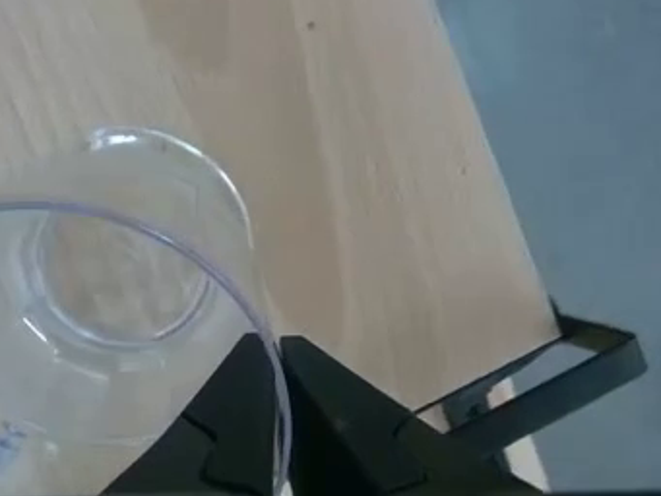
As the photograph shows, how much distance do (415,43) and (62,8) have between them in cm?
10.1

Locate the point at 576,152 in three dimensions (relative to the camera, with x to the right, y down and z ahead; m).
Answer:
(0.481, -0.191, 1.346)

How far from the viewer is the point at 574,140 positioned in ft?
4.405

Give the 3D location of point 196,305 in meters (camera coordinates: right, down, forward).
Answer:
(-0.037, 0.016, 0.169)

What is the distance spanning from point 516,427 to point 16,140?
154 mm

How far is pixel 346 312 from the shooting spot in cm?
19.2

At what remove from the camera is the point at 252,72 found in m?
0.178

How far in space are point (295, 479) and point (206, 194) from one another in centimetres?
9.9

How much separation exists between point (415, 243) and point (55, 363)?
0.359 ft

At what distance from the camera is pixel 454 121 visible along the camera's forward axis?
19.7 cm

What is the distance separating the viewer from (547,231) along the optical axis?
1339mm

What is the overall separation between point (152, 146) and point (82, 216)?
0.029 m

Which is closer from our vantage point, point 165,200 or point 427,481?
point 427,481

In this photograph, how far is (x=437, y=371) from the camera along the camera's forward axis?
20.3cm

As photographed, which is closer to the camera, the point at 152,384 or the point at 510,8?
the point at 152,384

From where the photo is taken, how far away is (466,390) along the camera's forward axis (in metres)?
0.206

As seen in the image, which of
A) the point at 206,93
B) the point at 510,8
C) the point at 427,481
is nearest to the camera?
the point at 427,481

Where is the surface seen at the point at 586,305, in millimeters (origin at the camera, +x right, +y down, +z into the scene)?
(514, 117, 1382)

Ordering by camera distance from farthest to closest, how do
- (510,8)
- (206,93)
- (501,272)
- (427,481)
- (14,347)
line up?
(510,8), (501,272), (206,93), (14,347), (427,481)

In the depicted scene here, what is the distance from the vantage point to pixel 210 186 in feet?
0.580

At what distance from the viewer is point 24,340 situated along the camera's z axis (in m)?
0.154

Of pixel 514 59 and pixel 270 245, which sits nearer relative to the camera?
pixel 270 245

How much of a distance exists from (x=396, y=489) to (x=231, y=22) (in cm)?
14.6
